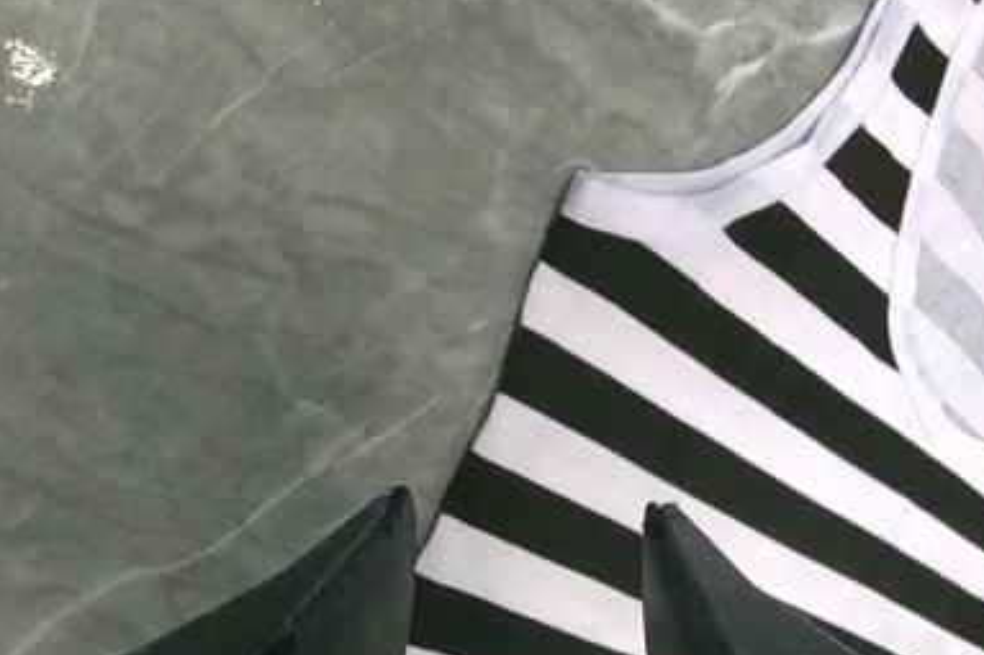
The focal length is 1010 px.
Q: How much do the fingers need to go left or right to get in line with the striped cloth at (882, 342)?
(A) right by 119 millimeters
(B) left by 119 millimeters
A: (A)
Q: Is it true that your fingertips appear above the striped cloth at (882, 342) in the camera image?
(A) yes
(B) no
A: (B)
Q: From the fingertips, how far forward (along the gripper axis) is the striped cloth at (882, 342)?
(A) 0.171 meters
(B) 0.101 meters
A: (A)
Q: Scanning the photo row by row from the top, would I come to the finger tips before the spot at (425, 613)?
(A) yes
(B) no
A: (A)
